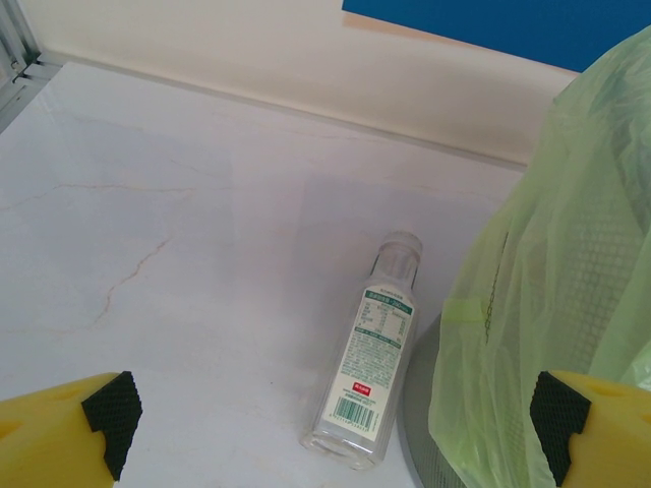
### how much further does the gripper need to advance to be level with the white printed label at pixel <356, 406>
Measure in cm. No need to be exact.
That'd be 12 centimetres.

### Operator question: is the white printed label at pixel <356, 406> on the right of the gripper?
yes

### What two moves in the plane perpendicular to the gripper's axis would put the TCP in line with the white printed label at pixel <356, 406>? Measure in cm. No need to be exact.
Move the gripper 2 centimetres right and 14 centimetres down.

